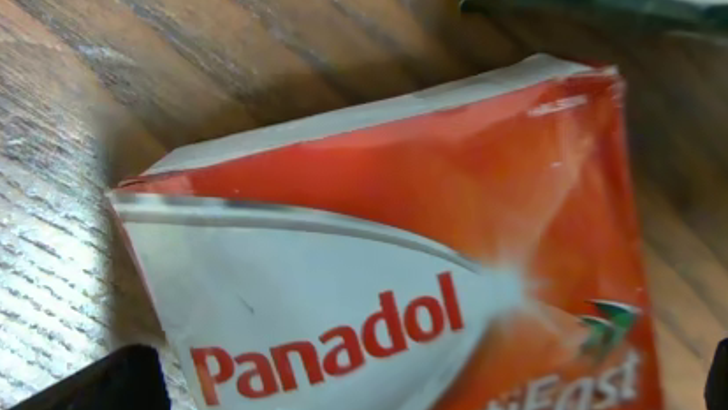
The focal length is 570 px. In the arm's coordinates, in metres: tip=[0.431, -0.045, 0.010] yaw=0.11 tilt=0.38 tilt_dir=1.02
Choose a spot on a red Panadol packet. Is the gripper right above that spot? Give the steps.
Red Panadol packet: at (385, 245)
Where the gripper would land: (418, 372)
Gap right in the picture ≈ -0.008 m
Gap up in the picture ≈ 0.026 m
Picture right, in the arm's axes = (cos(yaw), sin(yaw)) = (cos(0.11), sin(0.11)) = (0.994, 0.110)
Picture up, in the arm's axes = (-sin(yaw), cos(yaw)) = (-0.110, 0.994)
Move = gap right × picture right + gap up × picture up = -0.008 × (0.994, 0.110) + 0.026 × (-0.110, 0.994) = (-0.011, 0.025) m
New position = tip + move = (0.431, -0.045) + (-0.011, 0.025) = (0.420, -0.020) m
Length of the move = √((-0.011)² + 0.025²) = 0.027 m
Lined up (within 0.02 m)? 0.027 ≥ 0.02, so no
